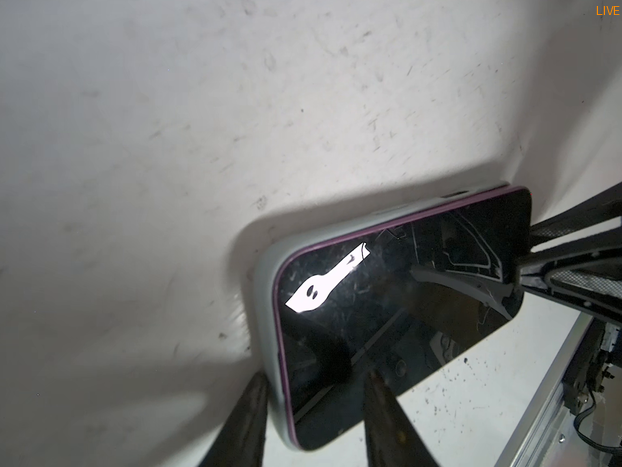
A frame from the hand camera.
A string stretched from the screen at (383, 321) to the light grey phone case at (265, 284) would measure 50mm.
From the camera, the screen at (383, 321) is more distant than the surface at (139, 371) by 28mm.
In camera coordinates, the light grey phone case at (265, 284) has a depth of 82mm.
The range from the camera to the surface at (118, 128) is 61mm.
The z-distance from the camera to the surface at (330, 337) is 94mm.
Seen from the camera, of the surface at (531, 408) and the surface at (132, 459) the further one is the surface at (531, 408).
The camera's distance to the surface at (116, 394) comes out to 75mm.
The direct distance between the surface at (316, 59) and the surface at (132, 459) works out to 121mm.
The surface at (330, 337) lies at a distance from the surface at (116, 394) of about 62mm.
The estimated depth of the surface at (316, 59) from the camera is 81mm.
